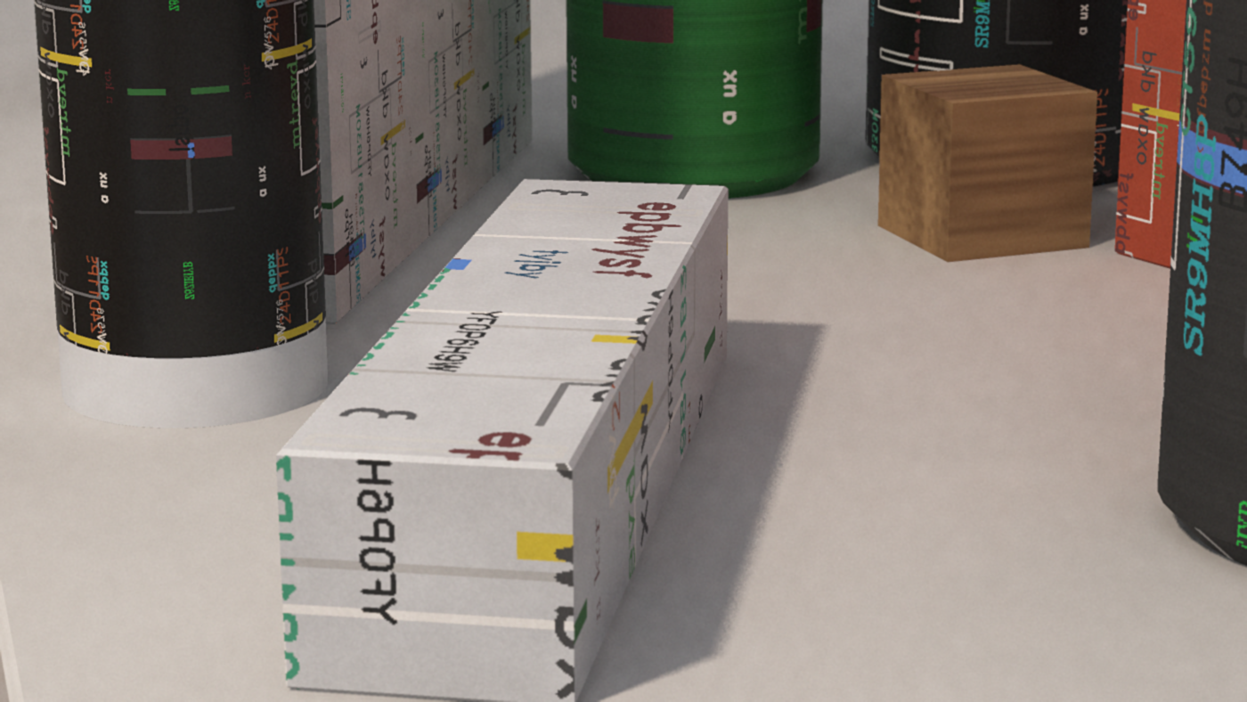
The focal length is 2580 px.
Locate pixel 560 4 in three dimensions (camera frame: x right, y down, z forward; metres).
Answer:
(-0.026, -0.142, 1.054)

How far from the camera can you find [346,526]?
1.301 ft

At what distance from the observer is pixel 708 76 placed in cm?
70.8

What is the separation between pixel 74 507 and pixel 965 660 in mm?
175

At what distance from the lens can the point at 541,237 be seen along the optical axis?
52.1 cm

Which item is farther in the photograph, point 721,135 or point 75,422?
point 721,135

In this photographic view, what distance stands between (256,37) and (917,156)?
0.21 metres

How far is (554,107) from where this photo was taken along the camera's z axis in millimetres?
850

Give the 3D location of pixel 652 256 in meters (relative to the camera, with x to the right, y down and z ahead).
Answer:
(0.006, -0.019, 0.506)

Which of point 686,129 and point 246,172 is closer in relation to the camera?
point 246,172

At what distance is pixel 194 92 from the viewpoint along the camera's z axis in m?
0.51

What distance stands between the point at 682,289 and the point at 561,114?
1.138 feet

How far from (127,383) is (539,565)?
0.545ft

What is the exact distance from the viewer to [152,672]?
414mm

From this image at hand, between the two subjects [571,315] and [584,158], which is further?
[584,158]

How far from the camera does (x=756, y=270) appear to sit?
0.65 m

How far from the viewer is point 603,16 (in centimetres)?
71.3
